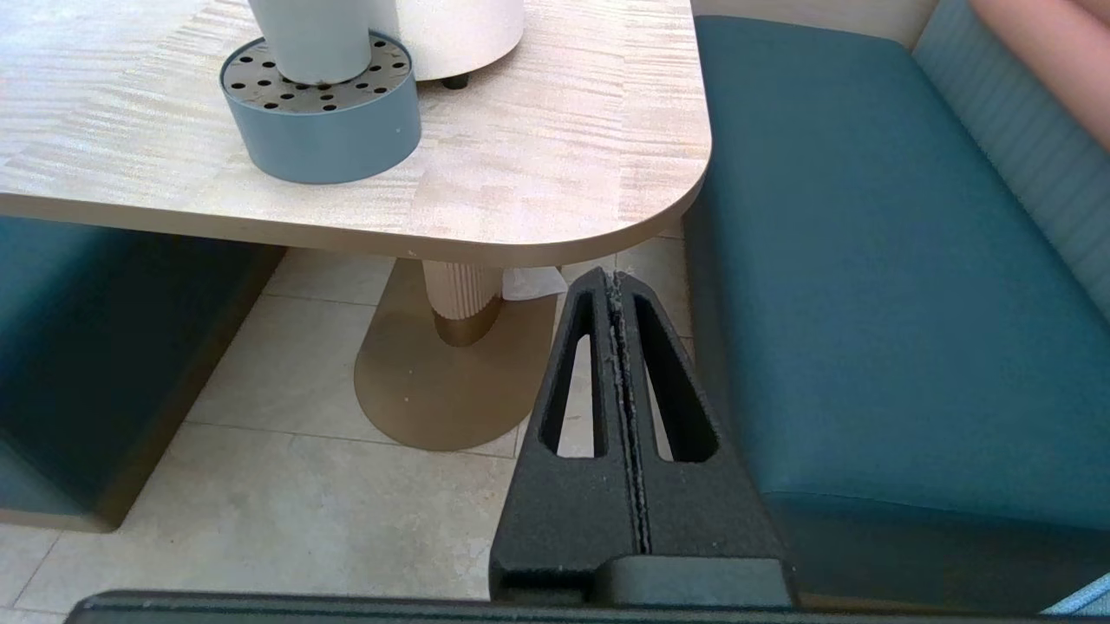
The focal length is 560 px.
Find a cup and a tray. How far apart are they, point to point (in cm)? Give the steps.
Cup: pixel (310, 39), depth ~ 32.8 cm
Tray: pixel (321, 130), depth ~ 33.2 cm
Difference across the image ~ 5.3 cm
Depth difference = 33.2 - 32.8 = 0.4 cm
Straight-line distance = sqrt(difference across the image**2 + depth difference**2) = sqrt(5.3**2 + 0.4**2) = 5.3 cm
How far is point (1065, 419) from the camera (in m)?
0.629
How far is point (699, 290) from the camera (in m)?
0.934
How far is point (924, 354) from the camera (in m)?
0.673
